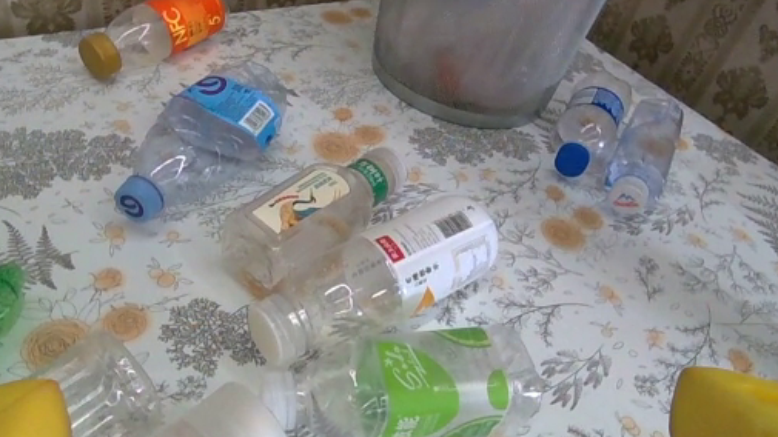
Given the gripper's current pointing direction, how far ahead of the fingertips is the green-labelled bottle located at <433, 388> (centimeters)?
The green-labelled bottle located at <433, 388> is 17.7 cm ahead.

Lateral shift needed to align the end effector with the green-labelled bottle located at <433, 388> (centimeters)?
About 4.1 cm to the right.

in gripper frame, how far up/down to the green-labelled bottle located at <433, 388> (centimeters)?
The gripper's vertical error to the green-labelled bottle located at <433, 388>, expressed in its own frame, is 17.3 cm down.

